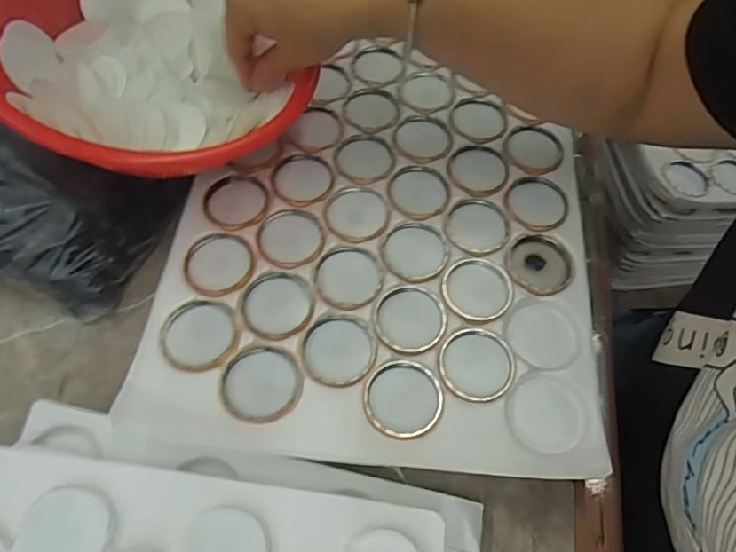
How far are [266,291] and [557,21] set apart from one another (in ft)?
0.85

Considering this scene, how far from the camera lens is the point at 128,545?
30.9 centimetres

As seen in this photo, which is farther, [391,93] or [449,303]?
[391,93]

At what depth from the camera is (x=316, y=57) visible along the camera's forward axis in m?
0.35

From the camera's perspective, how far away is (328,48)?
13.51 inches

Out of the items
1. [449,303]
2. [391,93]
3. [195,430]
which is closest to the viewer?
[195,430]

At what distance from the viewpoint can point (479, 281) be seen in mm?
384

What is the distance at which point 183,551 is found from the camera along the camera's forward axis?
1.013 feet

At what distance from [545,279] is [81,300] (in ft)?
1.10

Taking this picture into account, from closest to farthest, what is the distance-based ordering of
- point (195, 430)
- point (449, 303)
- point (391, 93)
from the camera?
point (195, 430) < point (449, 303) < point (391, 93)

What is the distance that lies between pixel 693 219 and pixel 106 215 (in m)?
0.59

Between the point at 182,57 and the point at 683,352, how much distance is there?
1.386 ft

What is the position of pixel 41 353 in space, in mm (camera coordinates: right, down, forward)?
(-237, 56, 390)

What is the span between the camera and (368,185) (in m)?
0.43

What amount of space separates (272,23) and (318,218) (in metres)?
0.14

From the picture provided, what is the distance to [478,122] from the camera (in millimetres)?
461

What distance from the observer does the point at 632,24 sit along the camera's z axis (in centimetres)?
32.2

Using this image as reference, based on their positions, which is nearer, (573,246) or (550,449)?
(550,449)

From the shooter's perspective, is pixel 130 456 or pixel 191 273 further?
pixel 191 273

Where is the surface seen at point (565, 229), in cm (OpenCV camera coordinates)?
(15.4, -3.6, 40.5)

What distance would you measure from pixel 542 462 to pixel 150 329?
0.27m

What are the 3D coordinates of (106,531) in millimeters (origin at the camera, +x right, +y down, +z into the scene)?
(-151, 148, 311)

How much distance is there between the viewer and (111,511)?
317 mm
